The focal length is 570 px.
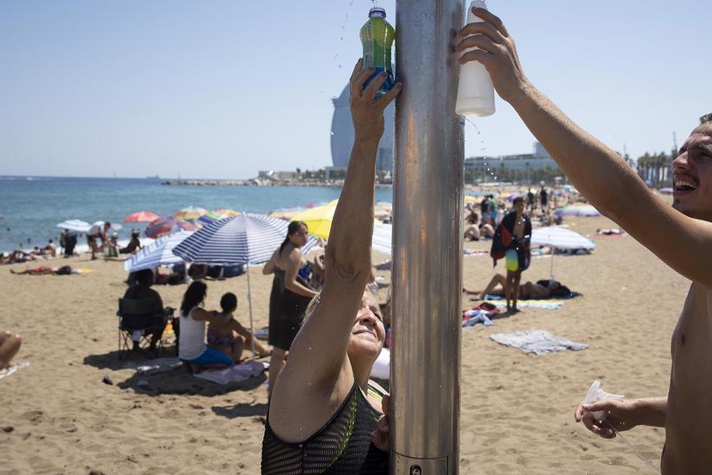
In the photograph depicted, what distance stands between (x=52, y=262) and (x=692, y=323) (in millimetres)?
22900

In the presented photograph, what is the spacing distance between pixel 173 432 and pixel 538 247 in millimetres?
17744

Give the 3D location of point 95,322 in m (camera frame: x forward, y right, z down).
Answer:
(10.50, -4.82, 1.56)

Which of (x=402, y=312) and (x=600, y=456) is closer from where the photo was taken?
(x=402, y=312)

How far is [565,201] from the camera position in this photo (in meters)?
54.8

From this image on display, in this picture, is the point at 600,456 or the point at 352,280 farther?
the point at 600,456

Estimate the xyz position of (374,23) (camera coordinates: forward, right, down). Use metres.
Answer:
(1.33, 0.04, -0.51)

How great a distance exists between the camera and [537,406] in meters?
5.92

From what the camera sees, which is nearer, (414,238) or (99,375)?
(414,238)

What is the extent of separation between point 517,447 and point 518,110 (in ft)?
14.6

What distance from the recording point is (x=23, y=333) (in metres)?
9.59

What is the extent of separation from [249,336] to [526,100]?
23.8ft

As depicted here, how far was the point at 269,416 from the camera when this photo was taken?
5.09ft

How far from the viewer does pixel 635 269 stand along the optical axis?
50.7 ft

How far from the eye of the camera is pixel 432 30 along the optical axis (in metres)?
1.31

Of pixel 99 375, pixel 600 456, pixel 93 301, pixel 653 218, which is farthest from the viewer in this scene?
pixel 93 301

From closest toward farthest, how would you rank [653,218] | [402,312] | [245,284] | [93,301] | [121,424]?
[653,218], [402,312], [121,424], [93,301], [245,284]

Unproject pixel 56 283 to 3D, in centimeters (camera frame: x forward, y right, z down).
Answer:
(1502, -793, 121)

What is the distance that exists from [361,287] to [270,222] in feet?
23.4

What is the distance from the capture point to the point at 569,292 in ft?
39.4

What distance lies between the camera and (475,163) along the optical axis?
4.96ft

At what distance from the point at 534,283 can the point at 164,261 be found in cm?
793

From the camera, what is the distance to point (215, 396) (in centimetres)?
668
